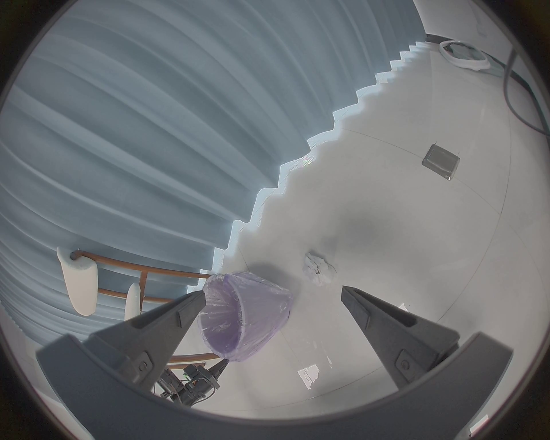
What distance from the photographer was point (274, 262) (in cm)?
60.2

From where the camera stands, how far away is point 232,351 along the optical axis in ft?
0.953

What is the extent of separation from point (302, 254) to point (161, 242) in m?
0.649

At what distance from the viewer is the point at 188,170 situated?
47.8 cm

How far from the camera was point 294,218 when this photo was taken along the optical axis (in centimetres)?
61.8

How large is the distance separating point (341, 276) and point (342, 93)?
810 millimetres

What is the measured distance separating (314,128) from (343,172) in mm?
275

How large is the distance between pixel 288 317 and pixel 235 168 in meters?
0.628

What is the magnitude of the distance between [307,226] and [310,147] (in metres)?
0.380

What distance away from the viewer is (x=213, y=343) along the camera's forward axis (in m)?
0.345

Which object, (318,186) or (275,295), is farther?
(318,186)

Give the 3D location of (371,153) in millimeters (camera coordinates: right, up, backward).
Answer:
(384, 263, -490)

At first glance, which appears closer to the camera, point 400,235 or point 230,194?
point 400,235

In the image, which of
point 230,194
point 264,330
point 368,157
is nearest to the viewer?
point 264,330

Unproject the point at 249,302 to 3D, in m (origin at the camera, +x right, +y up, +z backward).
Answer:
(-0.060, -0.203, -0.333)

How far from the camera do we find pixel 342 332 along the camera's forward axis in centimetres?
35.8

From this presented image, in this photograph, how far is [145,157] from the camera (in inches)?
13.98

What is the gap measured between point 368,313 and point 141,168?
588 millimetres

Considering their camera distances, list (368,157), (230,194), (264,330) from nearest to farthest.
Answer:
(264,330) → (368,157) → (230,194)

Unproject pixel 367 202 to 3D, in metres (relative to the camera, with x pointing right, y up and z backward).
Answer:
(0.318, 0.060, -0.451)

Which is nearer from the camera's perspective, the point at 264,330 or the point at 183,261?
the point at 264,330

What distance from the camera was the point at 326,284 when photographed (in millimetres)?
447

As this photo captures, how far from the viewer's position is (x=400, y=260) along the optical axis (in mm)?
336
